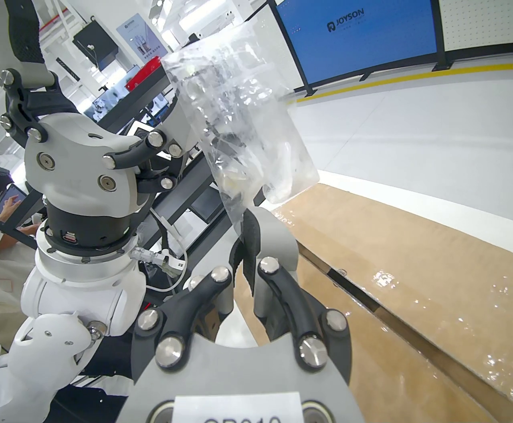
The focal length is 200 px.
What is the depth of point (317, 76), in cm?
220.2
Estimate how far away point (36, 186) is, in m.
0.130
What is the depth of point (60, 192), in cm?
13.4
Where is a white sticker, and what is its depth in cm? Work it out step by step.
Pixel: (267, 407)
Edge pixels: (174, 407), (301, 407)
Size in the image = 301 - 174 = 127 px
Physical size ≈ 3.8 cm
Distance from the camera = focal length · physical size / size in the image = 200 · 3.8 / 127 = 6.0 cm
